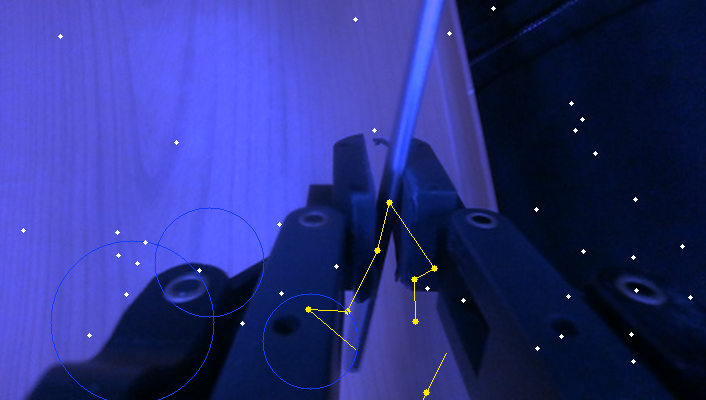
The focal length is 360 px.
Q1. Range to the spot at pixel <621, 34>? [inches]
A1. 5.3 inches

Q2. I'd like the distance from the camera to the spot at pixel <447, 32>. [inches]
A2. 6.4 inches

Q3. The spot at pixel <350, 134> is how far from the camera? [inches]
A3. 6.3 inches

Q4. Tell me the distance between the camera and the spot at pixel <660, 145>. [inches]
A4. 5.2 inches

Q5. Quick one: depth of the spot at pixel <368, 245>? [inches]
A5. 3.2 inches

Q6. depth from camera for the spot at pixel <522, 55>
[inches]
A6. 6.4 inches

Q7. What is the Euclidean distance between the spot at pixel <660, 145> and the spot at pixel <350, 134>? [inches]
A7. 4.7 inches

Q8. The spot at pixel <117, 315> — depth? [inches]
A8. 5.9 inches

